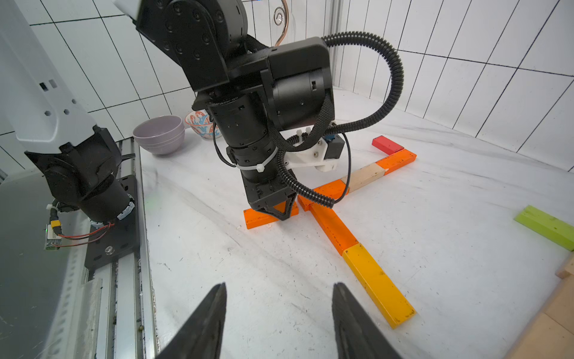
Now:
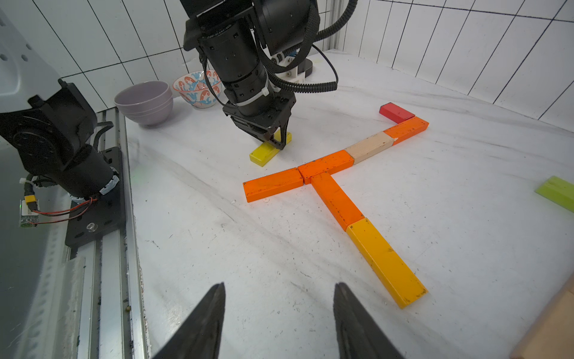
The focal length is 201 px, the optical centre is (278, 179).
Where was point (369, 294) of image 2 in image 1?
hidden
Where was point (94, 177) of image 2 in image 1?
[112, 203]
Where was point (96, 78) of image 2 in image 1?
[116, 113]
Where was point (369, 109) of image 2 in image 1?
[363, 141]
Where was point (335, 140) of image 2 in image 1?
[332, 169]
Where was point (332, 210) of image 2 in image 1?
[329, 235]
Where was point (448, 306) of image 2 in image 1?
[435, 326]
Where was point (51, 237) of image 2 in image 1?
[71, 259]
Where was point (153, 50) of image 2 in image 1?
[169, 88]
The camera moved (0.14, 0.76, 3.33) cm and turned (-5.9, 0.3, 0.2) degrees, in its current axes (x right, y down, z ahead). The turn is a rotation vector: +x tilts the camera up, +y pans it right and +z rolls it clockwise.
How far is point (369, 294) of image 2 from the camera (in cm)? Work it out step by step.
Match in image 1: hidden, so can't triangulate
Estimated depth ≈ 21.1 cm
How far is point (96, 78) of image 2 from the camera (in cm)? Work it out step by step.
Match in image 1: (116, 113)
Lens distortion: small, but non-square pixels can throw off triangulation
Estimated depth ≈ 48.0 cm
